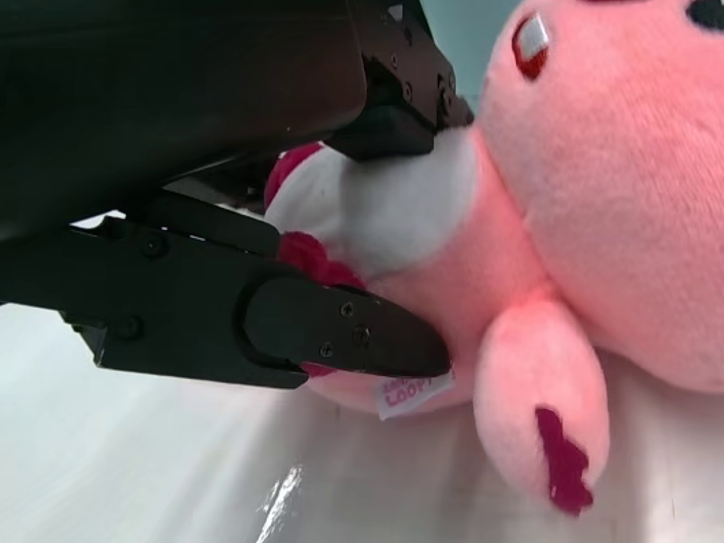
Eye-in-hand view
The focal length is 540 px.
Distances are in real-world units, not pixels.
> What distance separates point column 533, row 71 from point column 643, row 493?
100 mm
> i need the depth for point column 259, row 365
99 mm
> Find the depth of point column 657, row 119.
92 mm
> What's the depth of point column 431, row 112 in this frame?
127 mm
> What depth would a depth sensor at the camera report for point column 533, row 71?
107 mm
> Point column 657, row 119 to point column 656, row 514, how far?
89 mm
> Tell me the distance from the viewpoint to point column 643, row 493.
127 mm
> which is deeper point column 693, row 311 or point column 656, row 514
Point column 656, row 514
